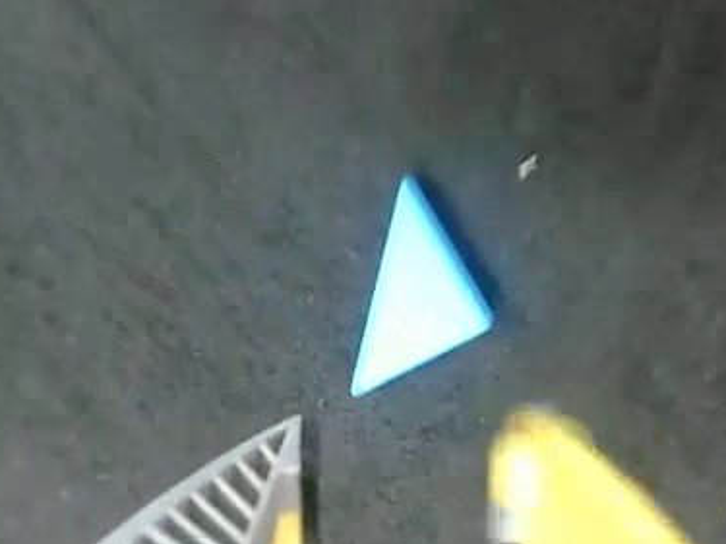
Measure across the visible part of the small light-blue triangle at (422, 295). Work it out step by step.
Real size ≈ 2.5 cm
Edge pixels: (376, 285), (491, 312)
Apparent size = √((491 - 376)² + (312 - 285)²) = 118 px
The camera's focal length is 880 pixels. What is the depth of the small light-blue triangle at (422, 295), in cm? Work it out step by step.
Distance from the camera = focal length · real size / apparent size = 880 · 2.5 / 118 = 18.6 cm
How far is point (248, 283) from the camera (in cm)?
19.8
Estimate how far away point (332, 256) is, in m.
0.19
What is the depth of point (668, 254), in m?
0.17
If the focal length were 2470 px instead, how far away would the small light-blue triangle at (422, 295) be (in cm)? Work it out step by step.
Distance from the camera = focal length · real size / apparent size = 2470 · 2.5 / 118 = 52.3 cm
